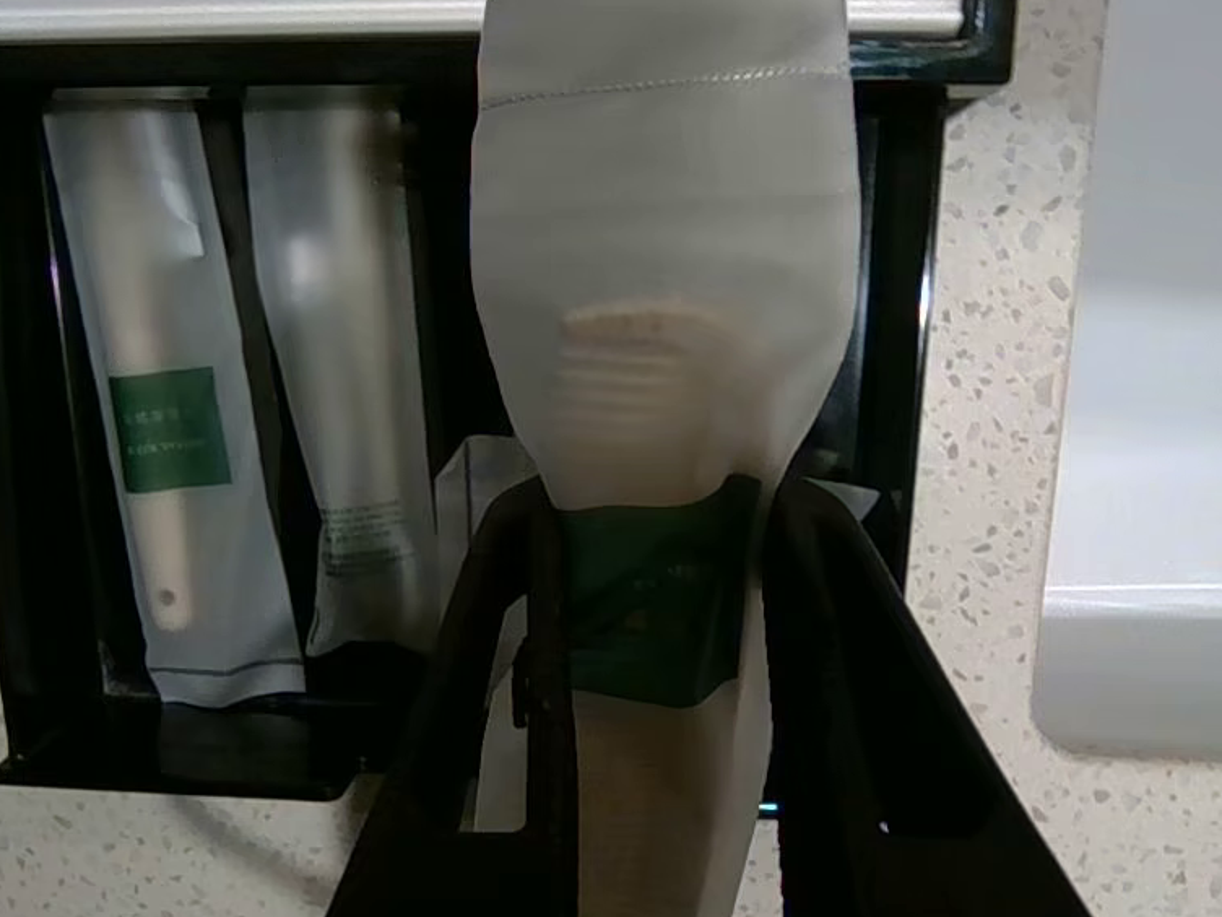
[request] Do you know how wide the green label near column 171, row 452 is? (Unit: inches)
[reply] 1.0
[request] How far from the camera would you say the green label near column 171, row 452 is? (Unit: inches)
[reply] 9.9
